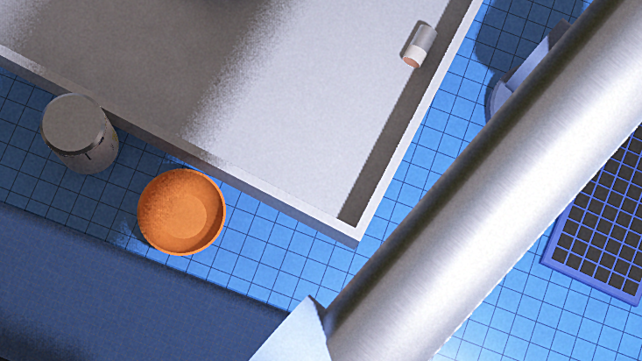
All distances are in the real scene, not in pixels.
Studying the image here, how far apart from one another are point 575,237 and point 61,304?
47.43 inches

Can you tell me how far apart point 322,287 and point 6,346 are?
1.065 m

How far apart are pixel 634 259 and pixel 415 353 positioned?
650 millimetres

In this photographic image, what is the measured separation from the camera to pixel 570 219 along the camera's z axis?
3.917ft

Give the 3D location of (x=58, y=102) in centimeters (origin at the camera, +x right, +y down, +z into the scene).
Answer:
(-29.9, -8.8, 109.1)

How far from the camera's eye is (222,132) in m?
1.204

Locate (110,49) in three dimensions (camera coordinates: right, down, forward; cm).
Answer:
(-26.7, -16.7, 121.9)

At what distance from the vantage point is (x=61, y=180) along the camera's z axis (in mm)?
1184

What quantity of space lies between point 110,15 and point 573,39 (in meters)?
0.758

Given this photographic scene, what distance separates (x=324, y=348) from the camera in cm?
62.8

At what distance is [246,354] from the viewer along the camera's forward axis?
201.0 cm

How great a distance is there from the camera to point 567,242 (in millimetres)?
1185

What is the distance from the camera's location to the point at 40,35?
121.8 centimetres

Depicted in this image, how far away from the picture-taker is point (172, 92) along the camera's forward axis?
1.211 m

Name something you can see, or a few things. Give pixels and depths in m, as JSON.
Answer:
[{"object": "can", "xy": [79, 133], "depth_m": 1.085}, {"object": "battery", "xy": [419, 46], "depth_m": 1.215}, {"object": "keyboard", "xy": [631, 200], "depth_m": 1.200}, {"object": "bowl", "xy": [181, 212], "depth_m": 1.180}]
